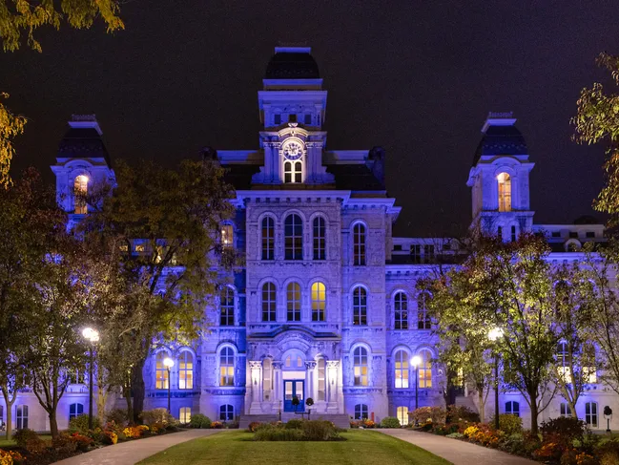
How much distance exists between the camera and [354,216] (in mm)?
55072

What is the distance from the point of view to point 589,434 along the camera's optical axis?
93.4 feet

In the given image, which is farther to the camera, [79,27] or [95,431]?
[95,431]

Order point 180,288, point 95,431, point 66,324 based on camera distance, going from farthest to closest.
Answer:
point 180,288 → point 95,431 → point 66,324

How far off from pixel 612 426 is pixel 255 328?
21.9 meters

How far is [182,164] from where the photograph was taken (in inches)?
1602

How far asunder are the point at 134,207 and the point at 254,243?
47.2ft

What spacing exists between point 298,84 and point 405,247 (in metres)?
12.1

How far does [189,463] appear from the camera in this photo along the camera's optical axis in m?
23.1

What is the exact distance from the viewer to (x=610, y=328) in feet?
125

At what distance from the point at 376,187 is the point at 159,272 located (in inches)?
738

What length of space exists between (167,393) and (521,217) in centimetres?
2298

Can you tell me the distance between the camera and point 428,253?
57268 mm

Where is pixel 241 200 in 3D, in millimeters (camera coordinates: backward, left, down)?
(-53616, 3795, -1813)

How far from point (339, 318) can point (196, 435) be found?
16957 mm

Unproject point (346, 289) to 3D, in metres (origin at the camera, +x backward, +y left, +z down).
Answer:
(-54.69, -2.11, 3.26)

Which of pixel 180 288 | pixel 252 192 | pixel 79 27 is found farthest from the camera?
pixel 252 192

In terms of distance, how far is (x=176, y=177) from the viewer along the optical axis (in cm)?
4004

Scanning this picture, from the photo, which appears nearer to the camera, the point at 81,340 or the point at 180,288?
the point at 81,340

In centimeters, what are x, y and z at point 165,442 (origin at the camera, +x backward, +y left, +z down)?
(-3163, 477, 694)

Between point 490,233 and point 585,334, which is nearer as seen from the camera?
point 585,334

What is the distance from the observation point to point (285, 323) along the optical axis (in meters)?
52.6

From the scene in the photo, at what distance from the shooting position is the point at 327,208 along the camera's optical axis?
5313 centimetres
